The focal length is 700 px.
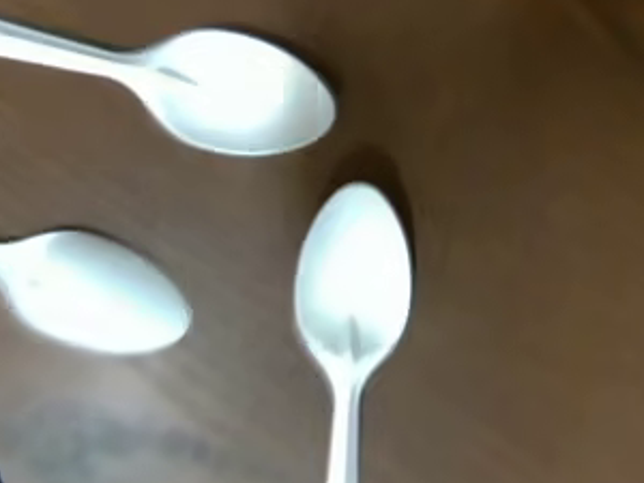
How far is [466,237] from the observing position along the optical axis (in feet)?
0.772

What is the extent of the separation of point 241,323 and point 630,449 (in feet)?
0.469

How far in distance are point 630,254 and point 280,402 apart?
13.0 cm

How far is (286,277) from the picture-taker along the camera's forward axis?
234 millimetres

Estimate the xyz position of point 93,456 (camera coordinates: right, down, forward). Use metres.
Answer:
(-0.078, 0.073, 0.237)

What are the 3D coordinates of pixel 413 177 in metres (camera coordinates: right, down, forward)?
(0.030, -0.021, 0.233)

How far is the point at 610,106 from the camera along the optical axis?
0.234 m

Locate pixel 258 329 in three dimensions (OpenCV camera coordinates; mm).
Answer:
(-21, 30, 235)

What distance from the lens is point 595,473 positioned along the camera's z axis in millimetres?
243

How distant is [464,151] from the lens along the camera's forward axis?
0.765 feet

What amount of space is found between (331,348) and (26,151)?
0.391 ft

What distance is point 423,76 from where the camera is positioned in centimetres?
23.1

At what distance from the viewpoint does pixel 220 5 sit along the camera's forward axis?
0.745 feet

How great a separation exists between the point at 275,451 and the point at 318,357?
0.037 meters

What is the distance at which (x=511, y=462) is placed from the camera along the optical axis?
242 millimetres

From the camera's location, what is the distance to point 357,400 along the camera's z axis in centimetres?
23.7

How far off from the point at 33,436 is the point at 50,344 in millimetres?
33
